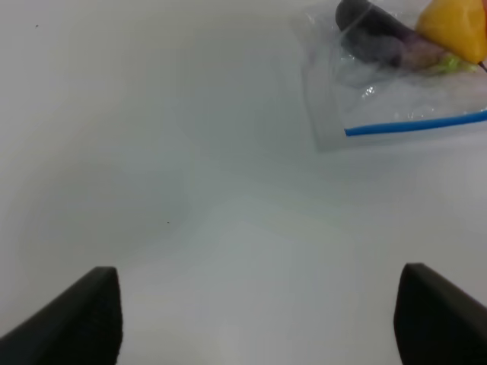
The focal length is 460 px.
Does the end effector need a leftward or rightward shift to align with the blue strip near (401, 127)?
Right

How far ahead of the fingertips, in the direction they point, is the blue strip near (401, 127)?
33.9 cm

